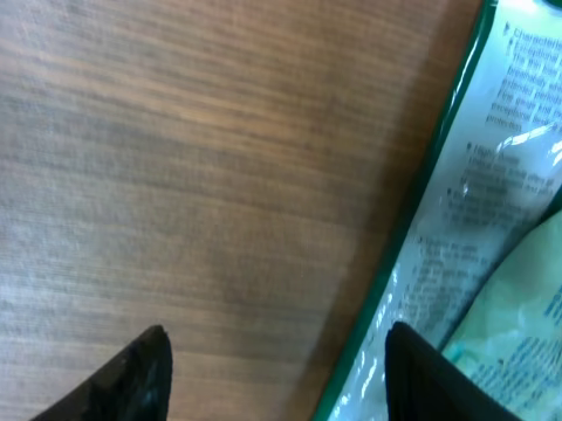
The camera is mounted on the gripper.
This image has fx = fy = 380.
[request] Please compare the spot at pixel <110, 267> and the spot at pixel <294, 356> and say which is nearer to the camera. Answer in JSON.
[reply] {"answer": "spot at pixel <110, 267>"}
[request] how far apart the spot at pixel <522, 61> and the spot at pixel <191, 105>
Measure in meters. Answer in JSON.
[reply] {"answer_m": 0.098}
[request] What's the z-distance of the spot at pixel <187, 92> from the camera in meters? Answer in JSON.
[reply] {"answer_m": 0.111}
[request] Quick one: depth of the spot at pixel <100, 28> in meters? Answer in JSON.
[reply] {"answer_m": 0.102}
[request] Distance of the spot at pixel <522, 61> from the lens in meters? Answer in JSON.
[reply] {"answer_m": 0.110}
